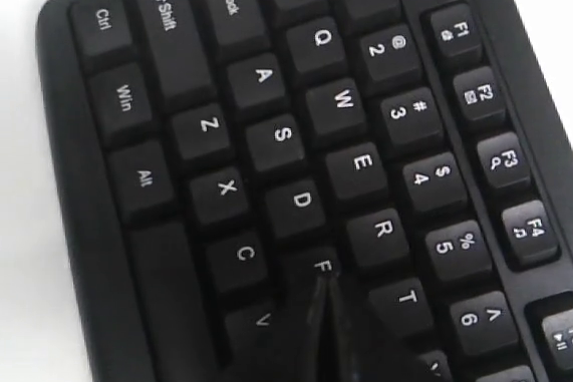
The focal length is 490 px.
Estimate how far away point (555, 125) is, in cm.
13.5
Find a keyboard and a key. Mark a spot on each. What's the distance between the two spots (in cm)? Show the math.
Keyboard: pixel (257, 134), depth ≈ 13.9 cm
Key: pixel (177, 53), depth ≈ 14.4 cm
Gap in the image plane ≈ 3.4 cm
Depth gap = 14.4 - 13.9 = 0.5 cm
Total distance = √(gap in the image plane² + depth gap²) = √(3.4² + 0.5²) = 3.4 cm
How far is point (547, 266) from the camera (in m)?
0.131
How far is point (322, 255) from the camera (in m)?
0.133
